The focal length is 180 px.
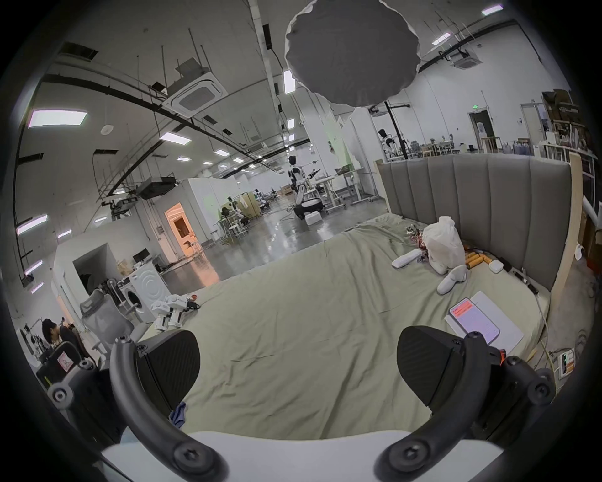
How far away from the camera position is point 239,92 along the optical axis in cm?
471.9

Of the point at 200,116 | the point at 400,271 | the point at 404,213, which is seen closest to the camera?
the point at 400,271

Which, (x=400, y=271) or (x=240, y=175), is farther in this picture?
(x=240, y=175)

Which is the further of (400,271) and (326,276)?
(326,276)

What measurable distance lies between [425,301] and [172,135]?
17.302 feet

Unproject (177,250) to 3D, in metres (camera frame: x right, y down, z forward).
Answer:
(-5.433, 0.398, 6.601)

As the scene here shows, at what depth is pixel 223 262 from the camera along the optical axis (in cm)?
376.7

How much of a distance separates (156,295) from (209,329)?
2348mm

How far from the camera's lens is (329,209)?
401.6 cm

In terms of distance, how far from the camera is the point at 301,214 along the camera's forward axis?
4.205 metres

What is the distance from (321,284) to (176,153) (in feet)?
28.689

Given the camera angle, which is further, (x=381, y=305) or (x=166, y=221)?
(x=166, y=221)

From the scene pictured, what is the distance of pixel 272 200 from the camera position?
7.196 meters

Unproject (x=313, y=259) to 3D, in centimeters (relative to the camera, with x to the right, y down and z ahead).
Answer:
(6.7, 10.6, 101.2)

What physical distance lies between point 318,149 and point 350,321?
235.63 inches

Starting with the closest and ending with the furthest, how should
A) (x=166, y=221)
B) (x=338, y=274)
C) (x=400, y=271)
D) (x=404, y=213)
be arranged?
(x=400, y=271)
(x=338, y=274)
(x=404, y=213)
(x=166, y=221)

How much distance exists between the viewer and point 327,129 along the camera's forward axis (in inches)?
154.12

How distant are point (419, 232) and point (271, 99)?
24.948 feet

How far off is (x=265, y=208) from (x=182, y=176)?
13.441 feet

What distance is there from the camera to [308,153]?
6.851 m

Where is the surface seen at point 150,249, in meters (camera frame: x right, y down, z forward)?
(-6.456, 0.360, 5.818)

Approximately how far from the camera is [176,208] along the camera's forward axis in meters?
6.372

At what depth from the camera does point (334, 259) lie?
0.923 meters
